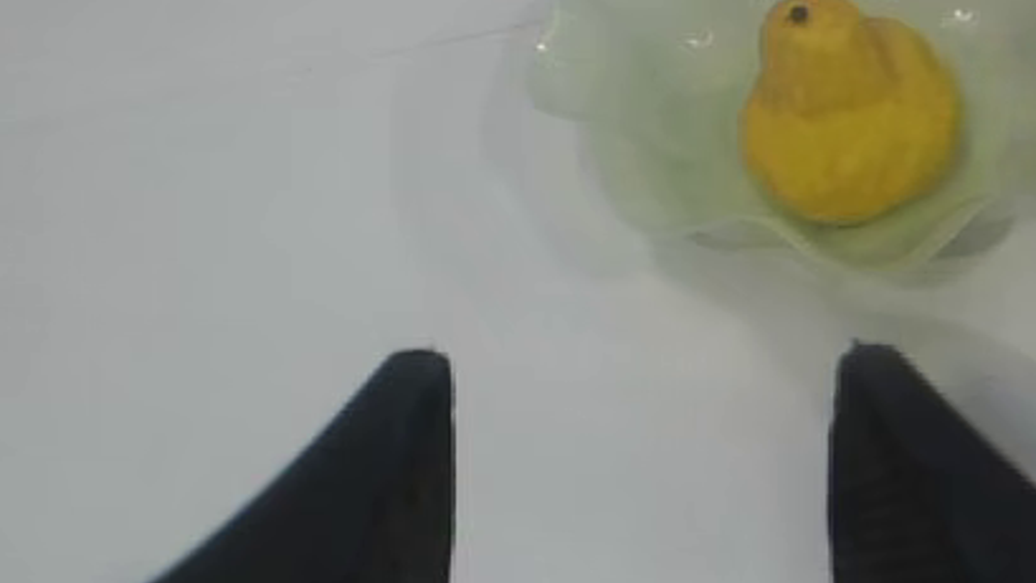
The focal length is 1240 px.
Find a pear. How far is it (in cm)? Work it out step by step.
Position in the image: (847, 110)
Edges: (827, 224), (877, 19)
Span in pixels = √((877 − 827)² + (224 − 19)²) = 211 px
Physical span ≈ 7.0 cm
Depth = focal length × physical span / span in pixels = 1240 × 7.0 / 211 = 41.1 cm
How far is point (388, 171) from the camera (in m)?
0.485
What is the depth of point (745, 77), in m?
0.491
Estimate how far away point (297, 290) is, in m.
0.450
